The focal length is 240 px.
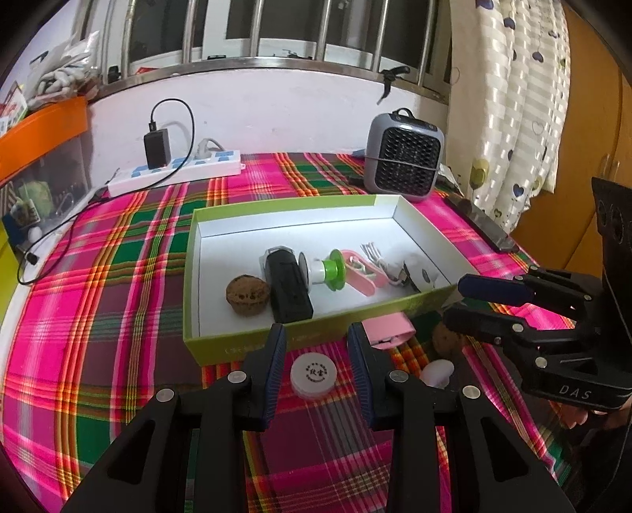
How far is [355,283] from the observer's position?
204mm

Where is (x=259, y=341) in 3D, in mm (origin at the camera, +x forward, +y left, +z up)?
(137, 33, -44)

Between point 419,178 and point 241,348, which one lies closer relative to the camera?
point 241,348

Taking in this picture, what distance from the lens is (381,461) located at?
0.348ft

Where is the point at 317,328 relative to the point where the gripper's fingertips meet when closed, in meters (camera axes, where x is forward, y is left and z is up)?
(0.014, -0.001, -0.002)

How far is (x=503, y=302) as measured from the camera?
135 millimetres

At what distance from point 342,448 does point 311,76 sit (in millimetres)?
580

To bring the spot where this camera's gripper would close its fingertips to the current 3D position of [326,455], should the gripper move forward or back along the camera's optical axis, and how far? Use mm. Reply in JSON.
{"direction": "back", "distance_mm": 22}

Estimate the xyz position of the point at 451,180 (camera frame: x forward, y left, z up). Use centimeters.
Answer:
(43.4, -28.8, 18.6)

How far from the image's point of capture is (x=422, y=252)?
0.259 metres

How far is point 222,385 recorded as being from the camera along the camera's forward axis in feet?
0.234

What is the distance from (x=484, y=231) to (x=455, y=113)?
32.4cm

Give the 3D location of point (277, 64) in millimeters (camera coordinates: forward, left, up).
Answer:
(356, 78, 411)

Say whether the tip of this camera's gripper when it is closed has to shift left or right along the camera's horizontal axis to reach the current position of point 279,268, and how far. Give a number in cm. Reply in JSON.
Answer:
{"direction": "left", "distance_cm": 2.8}

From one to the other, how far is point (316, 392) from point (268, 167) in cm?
39.9

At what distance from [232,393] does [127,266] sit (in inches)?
8.46

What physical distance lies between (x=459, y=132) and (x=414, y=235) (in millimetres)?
380

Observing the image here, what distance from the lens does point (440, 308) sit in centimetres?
19.9

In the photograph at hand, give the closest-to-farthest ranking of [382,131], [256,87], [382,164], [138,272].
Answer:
1. [138,272]
2. [382,131]
3. [382,164]
4. [256,87]

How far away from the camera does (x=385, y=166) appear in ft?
1.052

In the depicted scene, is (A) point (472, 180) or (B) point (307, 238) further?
(A) point (472, 180)

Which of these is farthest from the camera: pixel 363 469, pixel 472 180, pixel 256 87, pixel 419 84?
pixel 419 84

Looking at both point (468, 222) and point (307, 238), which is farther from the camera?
point (468, 222)

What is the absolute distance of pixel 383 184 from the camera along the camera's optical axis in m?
0.336

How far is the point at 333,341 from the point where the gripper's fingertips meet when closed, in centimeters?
4.2

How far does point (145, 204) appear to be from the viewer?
0.291m

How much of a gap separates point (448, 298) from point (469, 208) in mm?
282
